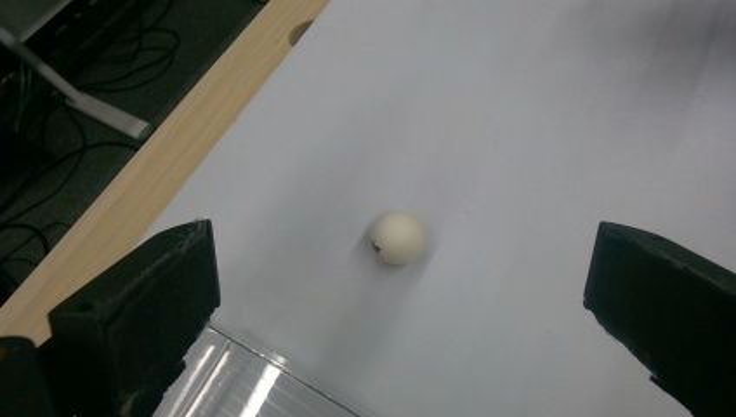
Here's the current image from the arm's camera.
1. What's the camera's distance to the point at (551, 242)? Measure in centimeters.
Roughly 29.4 cm.
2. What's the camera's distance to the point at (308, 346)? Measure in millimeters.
Close to 286 mm.
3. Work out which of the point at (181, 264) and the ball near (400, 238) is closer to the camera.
It's the point at (181, 264).
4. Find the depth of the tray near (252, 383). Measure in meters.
0.278 m from the camera.
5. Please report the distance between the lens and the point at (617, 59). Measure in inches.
I'd say 14.0 in.
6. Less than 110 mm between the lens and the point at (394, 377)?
No.
